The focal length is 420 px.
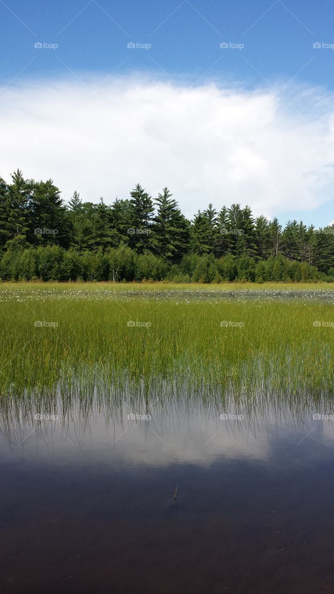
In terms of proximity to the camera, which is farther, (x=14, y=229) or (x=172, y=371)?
(x=14, y=229)

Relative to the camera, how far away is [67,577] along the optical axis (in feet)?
8.96

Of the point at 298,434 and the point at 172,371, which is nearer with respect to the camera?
the point at 298,434

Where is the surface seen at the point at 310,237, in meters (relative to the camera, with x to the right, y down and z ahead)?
(26.10, -10.80, 76.19)

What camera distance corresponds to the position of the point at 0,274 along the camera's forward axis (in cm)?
3775

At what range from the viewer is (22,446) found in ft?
15.5

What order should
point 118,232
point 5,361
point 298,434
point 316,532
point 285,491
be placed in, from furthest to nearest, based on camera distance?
point 118,232 > point 5,361 > point 298,434 > point 285,491 > point 316,532

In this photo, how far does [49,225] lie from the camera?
49.8 meters

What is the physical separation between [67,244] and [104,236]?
15.8 feet

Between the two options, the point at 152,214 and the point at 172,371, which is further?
the point at 152,214

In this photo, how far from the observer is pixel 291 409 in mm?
6098

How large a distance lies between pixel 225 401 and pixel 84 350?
3.64m

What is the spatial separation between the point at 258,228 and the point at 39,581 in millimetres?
70363

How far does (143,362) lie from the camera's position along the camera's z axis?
7883mm

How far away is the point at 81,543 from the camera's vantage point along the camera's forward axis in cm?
303

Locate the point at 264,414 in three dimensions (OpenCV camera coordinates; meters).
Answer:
(1.36, 1.65, 5.87)

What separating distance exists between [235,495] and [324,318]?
11768mm

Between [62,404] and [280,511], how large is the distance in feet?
11.7

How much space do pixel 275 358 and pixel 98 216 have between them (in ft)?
160

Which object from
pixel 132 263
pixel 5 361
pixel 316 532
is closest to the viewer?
pixel 316 532

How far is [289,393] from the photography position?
261 inches

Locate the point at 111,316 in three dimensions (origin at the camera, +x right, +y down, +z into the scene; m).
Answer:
(-1.79, 0.62, 13.38)

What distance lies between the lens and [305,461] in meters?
4.42
